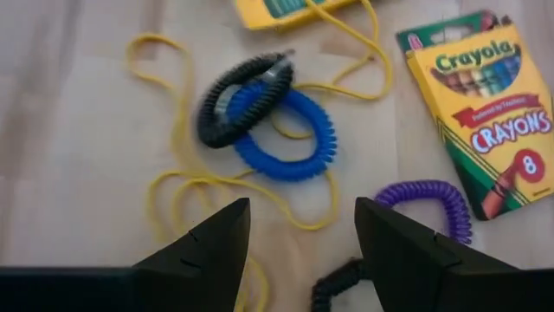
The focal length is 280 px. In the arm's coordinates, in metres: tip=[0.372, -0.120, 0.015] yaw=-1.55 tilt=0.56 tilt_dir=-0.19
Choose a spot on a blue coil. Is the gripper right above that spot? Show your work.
Blue coil: pixel (293, 172)
Going straight down, the gripper lands at: (292, 209)
Error right in the picture: about -0.001 m
Error up in the picture: about 0.017 m
Picture right, in the arm's axes = (cos(yaw), sin(yaw)) = (cos(-1.55), sin(-1.55)) = (0.021, -1.000)
Picture up, in the arm's axes = (-sin(yaw), cos(yaw)) = (1.000, 0.021)
Move = error right * picture right + error up * picture up = -0.001 * (0.021, -1.000) + 0.017 * (1.000, 0.021) = (0.017, 0.001) m
New position = tip + move = (0.372, -0.120) + (0.017, 0.001) = (0.389, -0.119) m
Distance to move = sqrt(0.017^2 + 0.001^2) = 0.017 m
Lined up (within 0.02 m)? 0.017 < 0.02, so yes
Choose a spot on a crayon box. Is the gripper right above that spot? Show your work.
Crayon box: pixel (483, 87)
Going straight down, the gripper lands at: (292, 209)
Error right in the picture: about 0.106 m
Error up in the picture: about 0.065 m
Picture right, in the arm's axes = (cos(yaw), sin(yaw)) = (cos(-1.55), sin(-1.55)) = (0.021, -1.000)
Picture up, in the arm's axes = (-sin(yaw), cos(yaw)) = (1.000, 0.021)
Move = error right * picture right + error up * picture up = 0.106 * (0.021, -1.000) + 0.065 * (1.000, 0.021) = (0.067, -0.105) m
New position = tip + move = (0.372, -0.120) + (0.067, -0.105) = (0.439, -0.225) m
Distance to move = sqrt(0.067^2 + (-0.105)^2) = 0.125 m
Lined up (within 0.02 m)? 0.125 >= 0.02, so no
